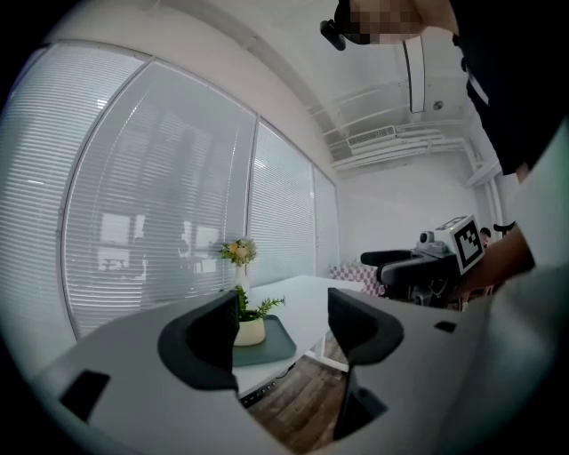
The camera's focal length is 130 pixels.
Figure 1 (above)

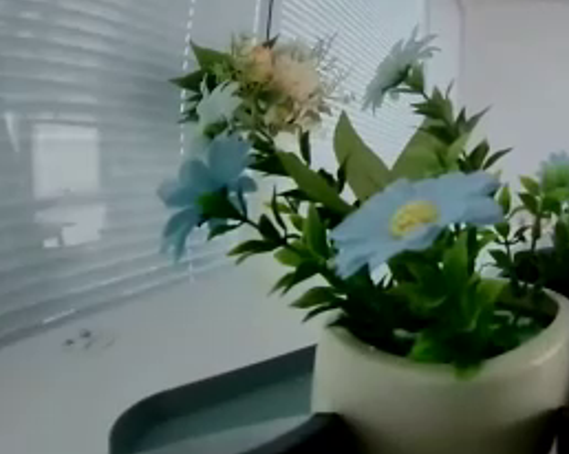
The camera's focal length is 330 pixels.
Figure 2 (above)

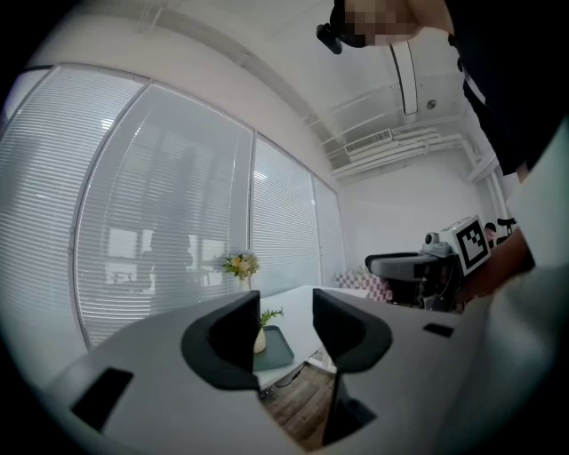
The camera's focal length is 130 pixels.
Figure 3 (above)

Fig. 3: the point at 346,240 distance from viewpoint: 267.4 centimeters.
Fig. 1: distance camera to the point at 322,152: 234.4 centimeters.
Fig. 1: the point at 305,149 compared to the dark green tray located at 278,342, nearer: The dark green tray located at 278,342.
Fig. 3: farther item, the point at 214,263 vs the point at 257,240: The point at 257,240.
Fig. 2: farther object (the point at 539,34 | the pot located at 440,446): The point at 539,34.
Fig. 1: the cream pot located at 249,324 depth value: 31.9 centimeters.
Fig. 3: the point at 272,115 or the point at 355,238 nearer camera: The point at 272,115.
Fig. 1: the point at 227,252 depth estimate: 66.7 centimeters.
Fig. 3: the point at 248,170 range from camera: 110.3 centimeters.
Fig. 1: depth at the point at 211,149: 76.6 centimeters.
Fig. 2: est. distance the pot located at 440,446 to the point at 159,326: 40.8 centimeters.
